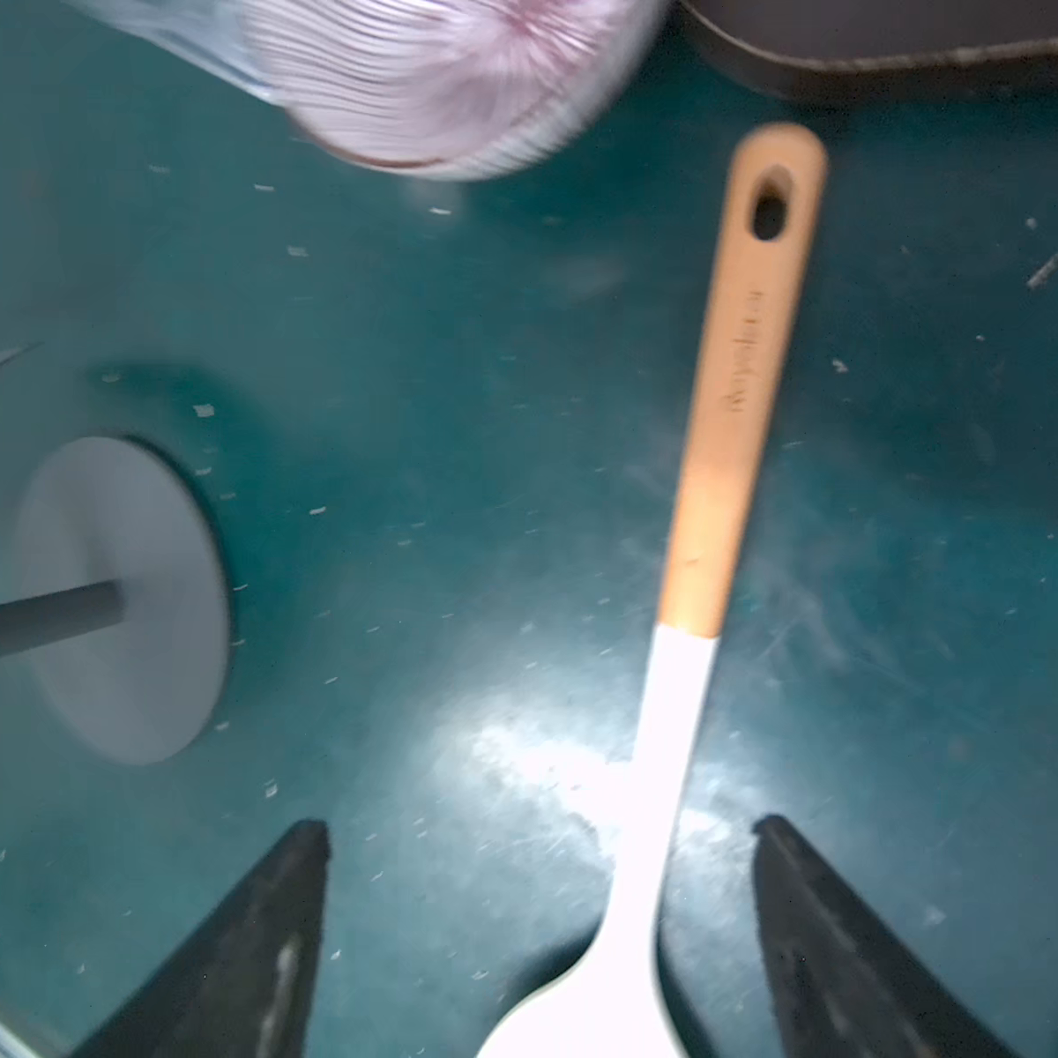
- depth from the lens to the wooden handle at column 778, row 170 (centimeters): 14.5
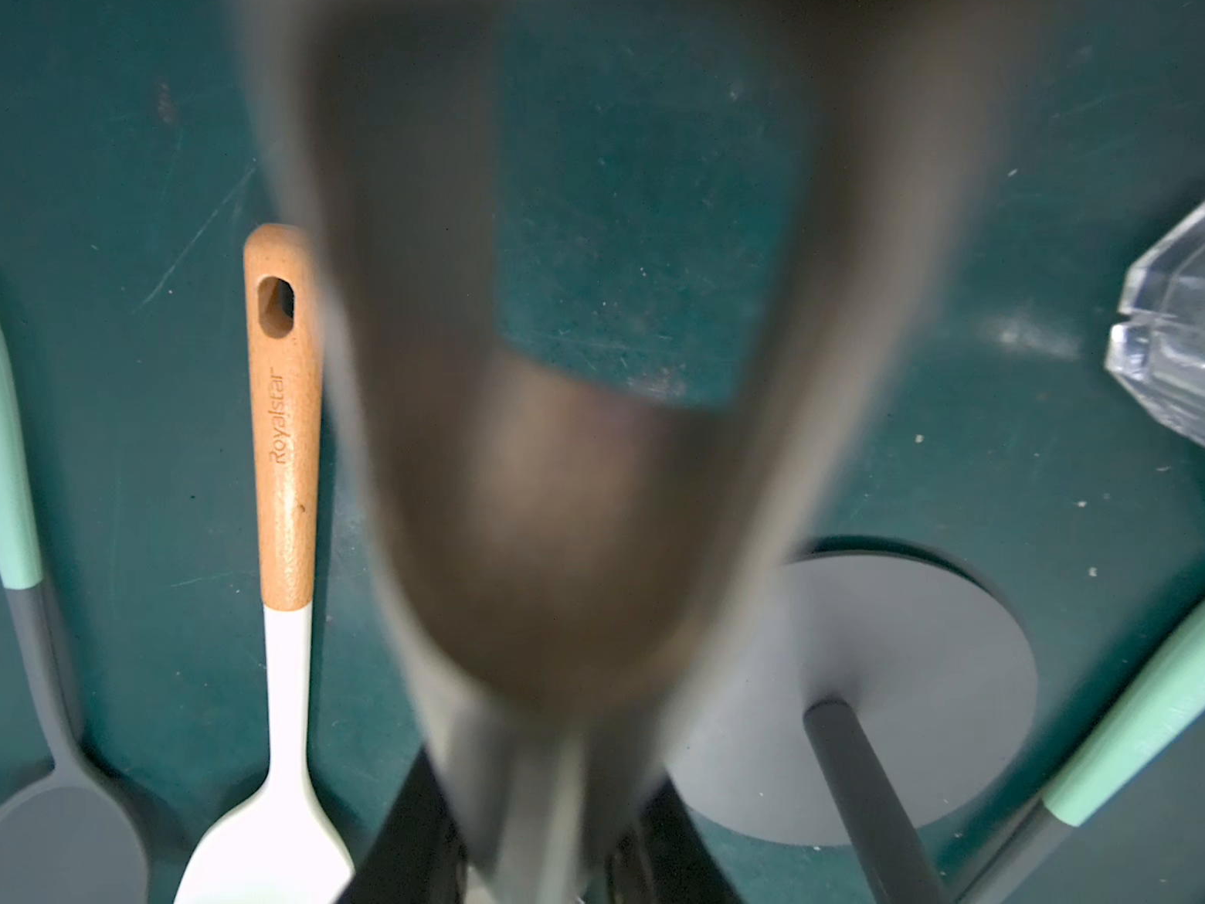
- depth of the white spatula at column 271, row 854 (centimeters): 25.1
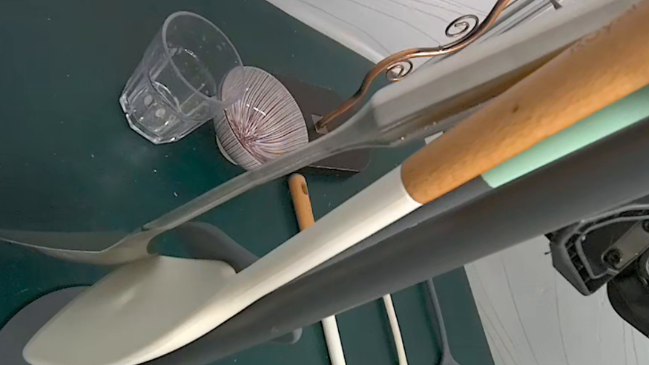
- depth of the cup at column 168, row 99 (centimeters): 41.6
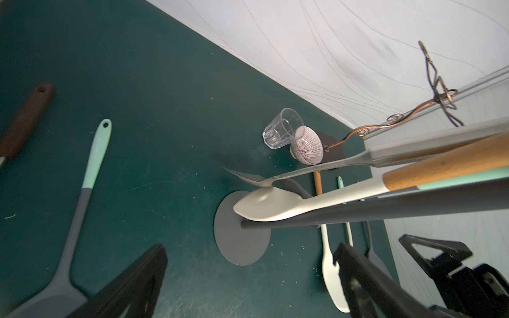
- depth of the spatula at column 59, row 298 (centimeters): 21.7
